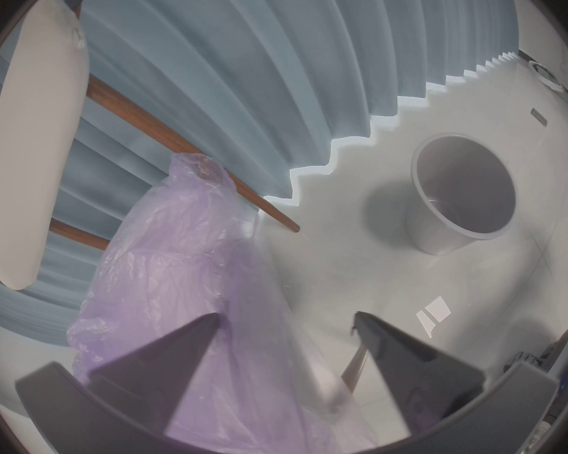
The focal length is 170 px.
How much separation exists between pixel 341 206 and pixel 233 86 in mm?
487

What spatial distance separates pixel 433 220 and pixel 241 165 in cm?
49.1

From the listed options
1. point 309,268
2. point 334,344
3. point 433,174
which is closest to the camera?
point 433,174

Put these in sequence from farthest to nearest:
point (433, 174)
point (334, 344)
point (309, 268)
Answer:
point (309, 268) > point (334, 344) > point (433, 174)

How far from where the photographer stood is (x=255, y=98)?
39.6 cm

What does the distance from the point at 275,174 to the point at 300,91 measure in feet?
0.860

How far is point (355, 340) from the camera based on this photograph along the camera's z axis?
1.316ft

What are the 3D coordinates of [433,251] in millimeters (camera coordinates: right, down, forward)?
(379, 59, 339)

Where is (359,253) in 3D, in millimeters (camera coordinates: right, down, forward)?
(224, 78, 471)

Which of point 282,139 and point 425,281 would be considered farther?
point 282,139

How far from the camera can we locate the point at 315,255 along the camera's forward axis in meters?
0.532

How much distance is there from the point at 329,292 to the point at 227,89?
635 mm

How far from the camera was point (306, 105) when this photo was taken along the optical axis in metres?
0.424

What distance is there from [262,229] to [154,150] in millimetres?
466

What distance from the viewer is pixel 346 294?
0.446 m

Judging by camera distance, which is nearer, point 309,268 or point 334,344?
point 334,344

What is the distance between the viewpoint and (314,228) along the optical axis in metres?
0.568

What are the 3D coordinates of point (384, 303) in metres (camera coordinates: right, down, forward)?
(0.273, 0.205, 0.390)

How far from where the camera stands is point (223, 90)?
34.4cm

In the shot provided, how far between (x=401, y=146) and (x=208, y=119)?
63.9 centimetres

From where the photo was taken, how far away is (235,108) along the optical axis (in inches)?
15.15

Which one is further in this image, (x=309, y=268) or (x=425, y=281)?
(x=309, y=268)

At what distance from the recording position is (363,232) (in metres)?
0.486
